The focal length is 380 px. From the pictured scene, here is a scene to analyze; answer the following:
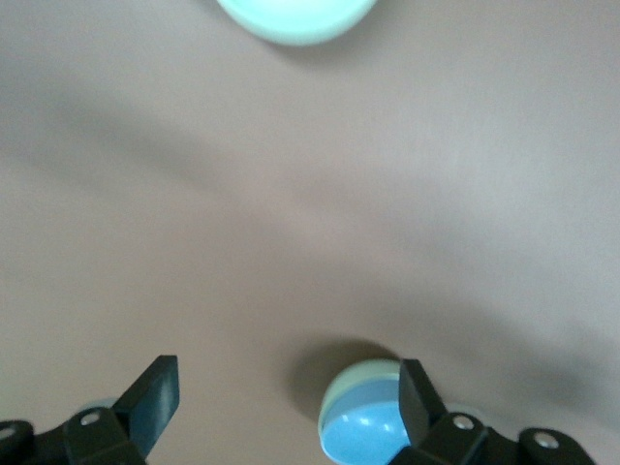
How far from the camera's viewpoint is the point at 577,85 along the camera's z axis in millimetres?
336

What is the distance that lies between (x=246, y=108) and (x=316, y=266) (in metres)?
0.166

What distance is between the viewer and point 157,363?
14.1cm

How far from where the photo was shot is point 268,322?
1.329 ft

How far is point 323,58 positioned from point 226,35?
0.266ft

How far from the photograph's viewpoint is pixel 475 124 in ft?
1.125

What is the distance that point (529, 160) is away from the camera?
359mm

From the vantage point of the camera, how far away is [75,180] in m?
0.338

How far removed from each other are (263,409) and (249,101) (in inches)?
13.68

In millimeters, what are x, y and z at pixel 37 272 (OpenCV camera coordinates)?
(-273, 36, 368)

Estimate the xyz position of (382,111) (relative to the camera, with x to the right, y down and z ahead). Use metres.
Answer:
(0.061, -0.111, 0.333)

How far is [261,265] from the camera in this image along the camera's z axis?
38.0cm

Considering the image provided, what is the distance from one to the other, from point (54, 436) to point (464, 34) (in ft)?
1.211

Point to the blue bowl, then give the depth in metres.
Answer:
[363,438], 0.419 metres

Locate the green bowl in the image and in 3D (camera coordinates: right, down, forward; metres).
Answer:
(341, 384), at (0.030, 0.155, 0.394)

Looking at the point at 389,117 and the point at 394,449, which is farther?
the point at 394,449

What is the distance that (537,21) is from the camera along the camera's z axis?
1.035 feet

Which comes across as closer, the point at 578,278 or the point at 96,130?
the point at 96,130

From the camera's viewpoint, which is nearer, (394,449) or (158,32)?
(158,32)
